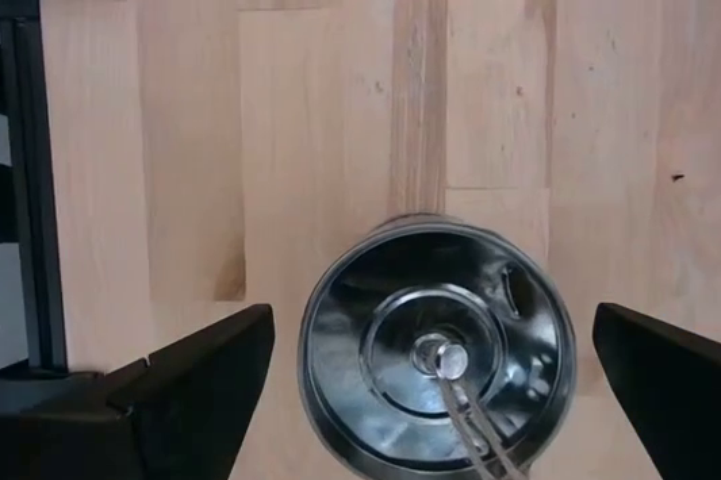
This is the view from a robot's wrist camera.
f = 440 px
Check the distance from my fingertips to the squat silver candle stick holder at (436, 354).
Approximately 1.0 cm.

